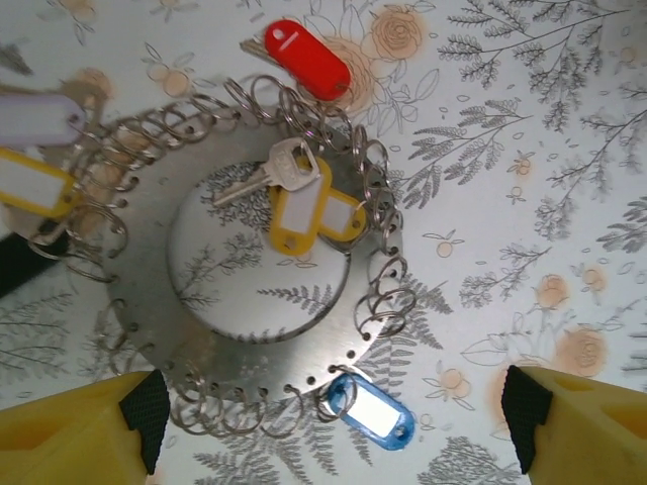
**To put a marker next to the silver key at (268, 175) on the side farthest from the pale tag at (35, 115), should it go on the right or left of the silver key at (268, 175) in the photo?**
Right

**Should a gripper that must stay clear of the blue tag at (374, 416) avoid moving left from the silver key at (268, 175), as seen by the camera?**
No

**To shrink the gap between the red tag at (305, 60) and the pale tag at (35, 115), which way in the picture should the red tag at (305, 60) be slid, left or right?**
Left

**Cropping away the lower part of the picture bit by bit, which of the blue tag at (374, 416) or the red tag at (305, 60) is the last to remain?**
The red tag

